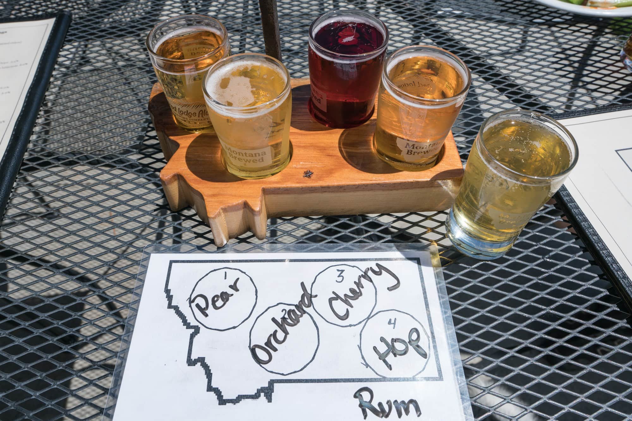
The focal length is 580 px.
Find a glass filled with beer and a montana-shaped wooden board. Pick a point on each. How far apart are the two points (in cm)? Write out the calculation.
Glass filled with beer: pixel (508, 180), depth ~ 34.8 cm
Montana-shaped wooden board: pixel (303, 180), depth ~ 41.0 cm
Difference across the image ~ 12.4 cm
Depth difference = 41.0 - 34.8 = 6.2 cm
Distance = sqrt(difference across the image**2 + depth difference**2) = sqrt(12.4**2 + 6.2**2) = 13.9 cm
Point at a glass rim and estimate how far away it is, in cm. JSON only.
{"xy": [532, 116], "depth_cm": 38.1}
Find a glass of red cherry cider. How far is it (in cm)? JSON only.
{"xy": [345, 67], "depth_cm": 38.8}
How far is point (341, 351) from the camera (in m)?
0.361
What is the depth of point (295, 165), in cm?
41.9
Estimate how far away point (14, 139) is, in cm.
45.7
